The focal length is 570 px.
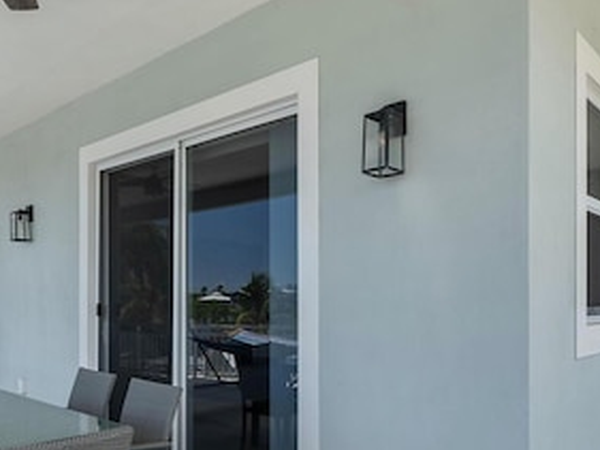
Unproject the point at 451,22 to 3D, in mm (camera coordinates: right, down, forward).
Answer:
(638, -817, 2491)

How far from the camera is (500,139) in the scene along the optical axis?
2.26 metres

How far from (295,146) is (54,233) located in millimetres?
2696

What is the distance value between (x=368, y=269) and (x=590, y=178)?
1348 millimetres

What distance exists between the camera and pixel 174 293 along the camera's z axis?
3893 mm

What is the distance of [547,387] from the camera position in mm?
2179

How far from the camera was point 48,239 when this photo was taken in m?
5.01

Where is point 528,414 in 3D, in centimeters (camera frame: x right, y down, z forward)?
(87, 73, 204)

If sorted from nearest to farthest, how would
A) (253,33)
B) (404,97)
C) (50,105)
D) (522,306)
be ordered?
(522,306), (404,97), (253,33), (50,105)

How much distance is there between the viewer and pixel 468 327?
2.26 metres

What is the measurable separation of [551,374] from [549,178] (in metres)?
0.80

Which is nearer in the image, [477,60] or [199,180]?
[477,60]

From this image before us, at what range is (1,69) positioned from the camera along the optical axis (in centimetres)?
445

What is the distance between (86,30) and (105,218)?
55.0 inches

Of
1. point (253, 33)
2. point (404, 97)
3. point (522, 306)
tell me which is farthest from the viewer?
point (253, 33)

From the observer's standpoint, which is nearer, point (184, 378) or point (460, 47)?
point (460, 47)

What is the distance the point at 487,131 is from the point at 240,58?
1.70m

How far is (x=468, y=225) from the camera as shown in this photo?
2316 millimetres

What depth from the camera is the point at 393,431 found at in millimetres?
2448

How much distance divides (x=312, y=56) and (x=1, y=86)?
2891 millimetres

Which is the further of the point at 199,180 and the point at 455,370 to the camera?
the point at 199,180

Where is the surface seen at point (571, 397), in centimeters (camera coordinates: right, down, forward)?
(121, 77, 238)

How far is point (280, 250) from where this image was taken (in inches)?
128
